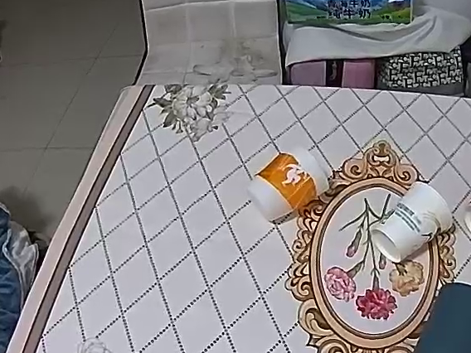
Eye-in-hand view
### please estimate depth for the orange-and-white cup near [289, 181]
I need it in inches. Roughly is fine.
Depth: 25 inches.

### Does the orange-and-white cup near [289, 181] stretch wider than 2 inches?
Yes

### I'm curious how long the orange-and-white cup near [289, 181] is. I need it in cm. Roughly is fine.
Roughly 10 centimetres at its longest.

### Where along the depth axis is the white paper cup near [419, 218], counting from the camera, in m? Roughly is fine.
Close to 0.60 metres.

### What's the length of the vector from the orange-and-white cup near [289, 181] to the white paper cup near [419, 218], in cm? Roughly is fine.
Approximately 17 centimetres.

